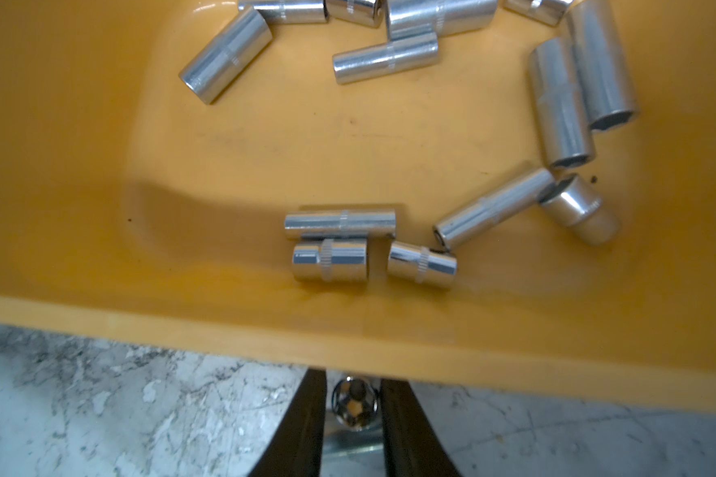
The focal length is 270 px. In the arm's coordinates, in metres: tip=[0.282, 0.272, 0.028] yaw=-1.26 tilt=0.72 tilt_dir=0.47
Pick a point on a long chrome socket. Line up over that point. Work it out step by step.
Long chrome socket: pixel (505, 201)
Where the gripper would land: (358, 376)
Gap right in the picture ≈ 0.058 m
Gap up in the picture ≈ 0.061 m
Picture right, in the arm's axes = (cos(yaw), sin(yaw)) = (cos(-1.26), sin(-1.26)) = (0.306, -0.952)
Picture up, in the arm's axes = (-sin(yaw), cos(yaw)) = (0.952, 0.306)
Move = gap right × picture right + gap up × picture up = 0.058 × (0.306, -0.952) + 0.061 × (0.952, 0.306) = (0.076, -0.037) m
Target = tip + move = (0.282, 0.272) + (0.076, -0.037) = (0.358, 0.235) m
Distance to move = √(0.076² + (-0.037)²) = 0.085 m
Lined up before moving (within 0.02 m)? 0.085 ≥ 0.02, so no
